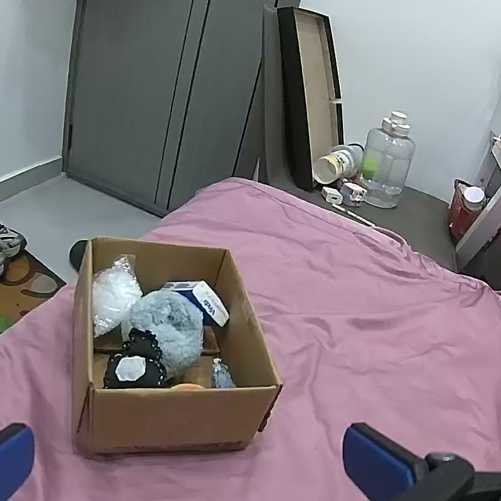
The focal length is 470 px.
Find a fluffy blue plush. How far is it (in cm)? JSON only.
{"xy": [165, 314], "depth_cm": 46.8}
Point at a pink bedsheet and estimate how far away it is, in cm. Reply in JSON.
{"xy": [375, 334], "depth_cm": 60.4}
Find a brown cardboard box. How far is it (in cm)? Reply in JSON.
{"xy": [144, 420], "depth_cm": 37.7}
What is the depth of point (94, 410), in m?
0.361
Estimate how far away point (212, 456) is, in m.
0.429
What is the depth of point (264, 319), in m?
0.585
